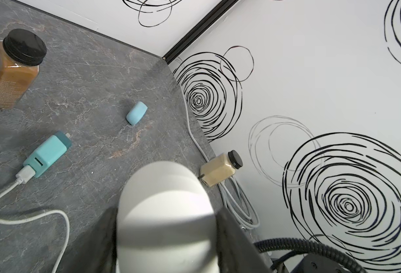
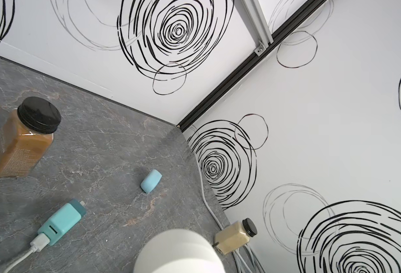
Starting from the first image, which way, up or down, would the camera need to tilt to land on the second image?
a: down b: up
b: up
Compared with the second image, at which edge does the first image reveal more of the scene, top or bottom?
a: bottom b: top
a: bottom
